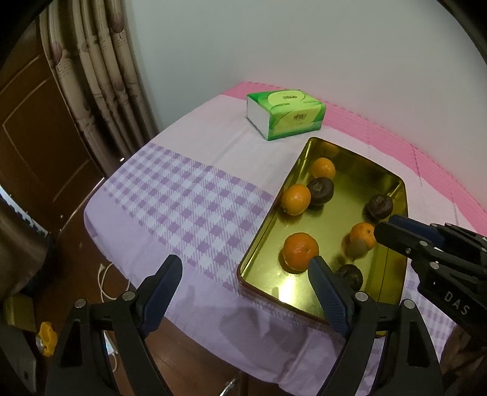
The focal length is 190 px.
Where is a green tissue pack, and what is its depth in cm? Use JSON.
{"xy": [286, 111], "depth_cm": 28.9}
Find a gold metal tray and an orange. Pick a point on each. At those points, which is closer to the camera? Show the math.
Gold metal tray: pixel (274, 231), depth ≈ 22.8 cm
Orange: pixel (300, 250), depth ≈ 18.1 cm
Depths: 18.1 < 22.8
Answer: orange
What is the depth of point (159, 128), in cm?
101.5
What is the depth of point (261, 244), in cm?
21.8
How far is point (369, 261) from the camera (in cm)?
20.0
